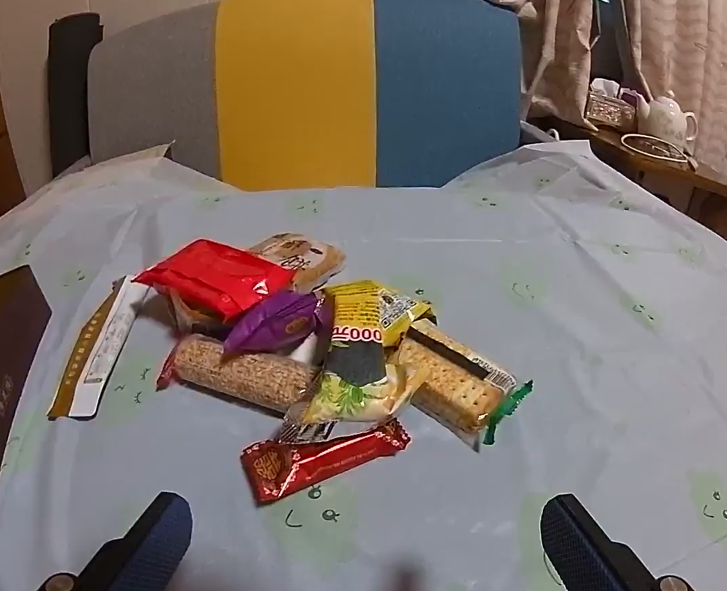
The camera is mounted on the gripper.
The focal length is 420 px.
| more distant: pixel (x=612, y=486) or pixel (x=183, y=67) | pixel (x=183, y=67) |
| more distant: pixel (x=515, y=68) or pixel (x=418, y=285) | pixel (x=515, y=68) |
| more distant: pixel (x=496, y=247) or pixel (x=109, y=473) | pixel (x=496, y=247) |
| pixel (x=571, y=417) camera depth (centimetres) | 23 |
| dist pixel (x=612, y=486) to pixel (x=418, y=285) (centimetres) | 21 |
